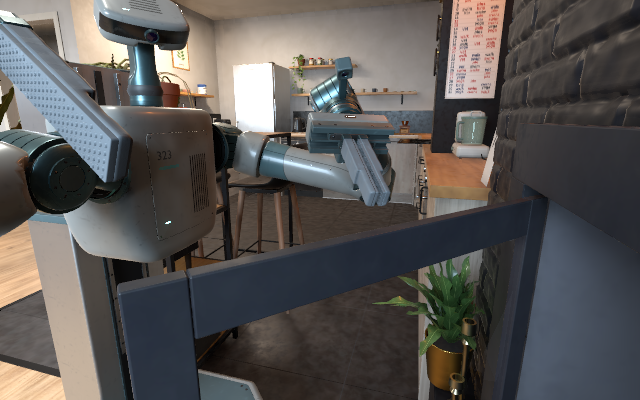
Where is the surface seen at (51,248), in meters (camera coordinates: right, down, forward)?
(-0.556, 0.100, 0.693)

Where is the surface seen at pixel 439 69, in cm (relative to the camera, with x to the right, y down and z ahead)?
(68.8, -75.2, 192.7)

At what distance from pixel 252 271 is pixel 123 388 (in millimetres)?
835

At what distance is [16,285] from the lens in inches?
91.06

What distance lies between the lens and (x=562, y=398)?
51.1 cm

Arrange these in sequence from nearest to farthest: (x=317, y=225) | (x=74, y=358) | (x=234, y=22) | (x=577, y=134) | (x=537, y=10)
(x=577, y=134) < (x=537, y=10) < (x=74, y=358) < (x=317, y=225) < (x=234, y=22)

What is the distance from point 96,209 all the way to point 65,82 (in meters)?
0.507

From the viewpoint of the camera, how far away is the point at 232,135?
2.881 ft

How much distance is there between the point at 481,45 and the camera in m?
1.832

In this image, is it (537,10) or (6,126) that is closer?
(537,10)

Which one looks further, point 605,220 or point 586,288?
point 586,288

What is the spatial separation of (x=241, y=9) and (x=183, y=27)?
4808 millimetres

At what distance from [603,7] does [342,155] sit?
13.07 inches

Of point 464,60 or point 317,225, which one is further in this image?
point 317,225

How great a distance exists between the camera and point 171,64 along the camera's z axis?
14.528 feet

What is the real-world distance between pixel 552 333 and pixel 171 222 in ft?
2.228

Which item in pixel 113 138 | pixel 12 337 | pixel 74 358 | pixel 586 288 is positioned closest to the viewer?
pixel 113 138

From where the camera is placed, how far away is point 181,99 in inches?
183.41

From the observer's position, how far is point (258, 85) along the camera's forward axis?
4598 mm

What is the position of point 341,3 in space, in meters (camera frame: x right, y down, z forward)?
(0.288, -2.630, 4.477)

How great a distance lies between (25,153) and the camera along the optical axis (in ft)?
1.387

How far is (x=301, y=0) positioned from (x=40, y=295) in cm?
420.4

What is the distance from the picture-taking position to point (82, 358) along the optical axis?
748 mm
